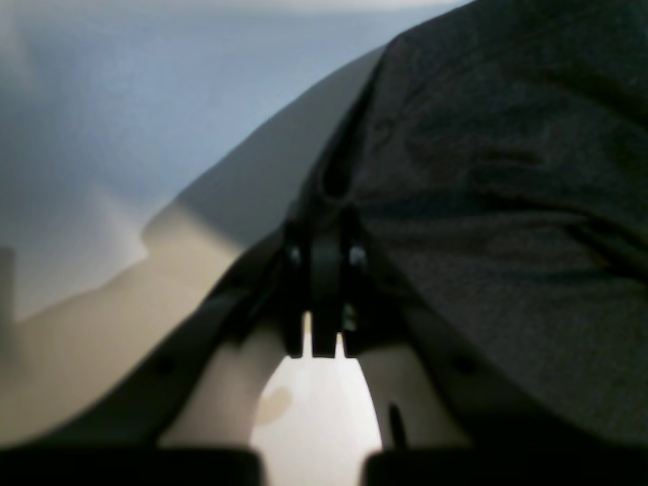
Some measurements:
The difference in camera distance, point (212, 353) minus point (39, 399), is -6.1 centimetres.
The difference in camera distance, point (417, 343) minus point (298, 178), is -8.2 centimetres.
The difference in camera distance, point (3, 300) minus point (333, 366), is -3.7 centimetres.
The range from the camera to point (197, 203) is 13.7 centimetres.
